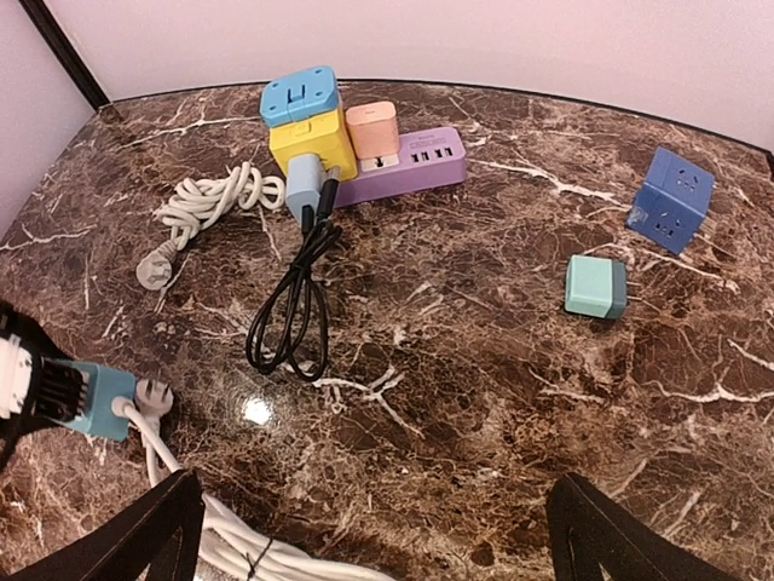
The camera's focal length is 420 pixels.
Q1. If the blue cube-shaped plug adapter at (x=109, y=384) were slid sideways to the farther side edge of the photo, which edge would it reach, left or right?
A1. right

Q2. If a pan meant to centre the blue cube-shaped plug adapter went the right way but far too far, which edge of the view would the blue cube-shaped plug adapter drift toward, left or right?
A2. right

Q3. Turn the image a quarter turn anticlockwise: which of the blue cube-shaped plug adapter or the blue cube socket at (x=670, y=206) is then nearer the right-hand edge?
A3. the blue cube-shaped plug adapter

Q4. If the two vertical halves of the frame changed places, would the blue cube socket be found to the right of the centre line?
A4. no

